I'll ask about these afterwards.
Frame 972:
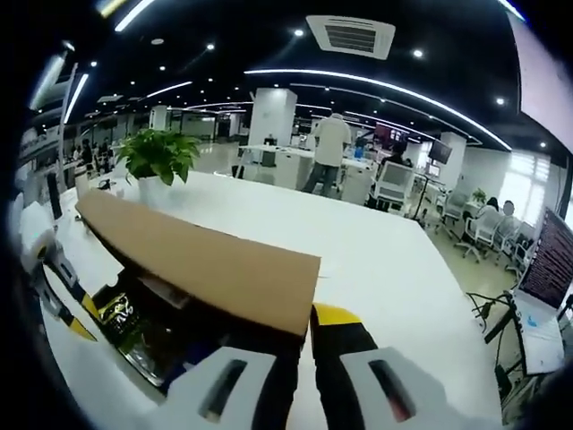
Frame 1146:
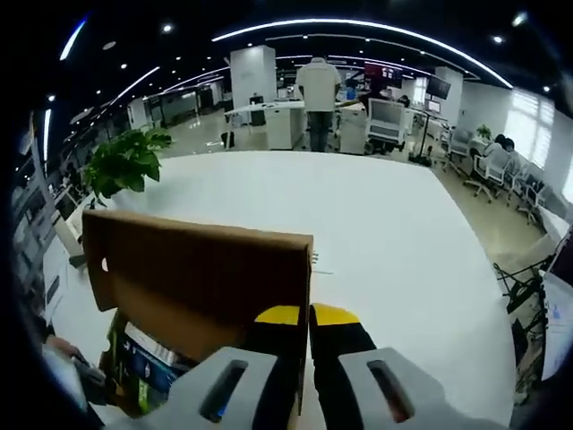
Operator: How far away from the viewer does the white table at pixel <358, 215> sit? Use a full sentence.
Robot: Relative to the camera, the white table at pixel <358, 215> sits at a depth of 1.5 ft.
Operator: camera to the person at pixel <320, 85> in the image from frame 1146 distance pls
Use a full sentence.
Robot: The estimated depth of the person at pixel <320, 85> in the image from frame 1146 from the camera is 6.3 ft.
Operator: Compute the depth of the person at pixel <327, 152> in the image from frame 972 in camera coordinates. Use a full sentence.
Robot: Measured from the camera, the person at pixel <327, 152> in the image from frame 972 is 8.3 ft away.
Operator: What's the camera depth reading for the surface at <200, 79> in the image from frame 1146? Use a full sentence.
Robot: The surface at <200, 79> in the image from frame 1146 is at a depth of 14.2 ft.
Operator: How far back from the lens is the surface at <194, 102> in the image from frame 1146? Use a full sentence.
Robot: The surface at <194, 102> in the image from frame 1146 is at a depth of 15.8 ft.
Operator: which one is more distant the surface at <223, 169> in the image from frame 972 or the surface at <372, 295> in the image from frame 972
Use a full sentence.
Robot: When the surface at <223, 169> in the image from frame 972 and the surface at <372, 295> in the image from frame 972 are compared by camera distance, the farther is the surface at <223, 169> in the image from frame 972.
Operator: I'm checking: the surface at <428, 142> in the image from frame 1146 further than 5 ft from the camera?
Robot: Yes.
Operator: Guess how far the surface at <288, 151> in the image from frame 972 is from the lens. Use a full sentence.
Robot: Along the camera's viewing axis, the surface at <288, 151> in the image from frame 972 is 10.6 ft out.
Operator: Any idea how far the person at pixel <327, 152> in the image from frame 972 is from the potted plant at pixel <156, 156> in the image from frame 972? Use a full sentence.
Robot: The straight-line distance between the person at pixel <327, 152> in the image from frame 972 and the potted plant at pixel <156, 156> in the image from frame 972 is 7.6 ft.
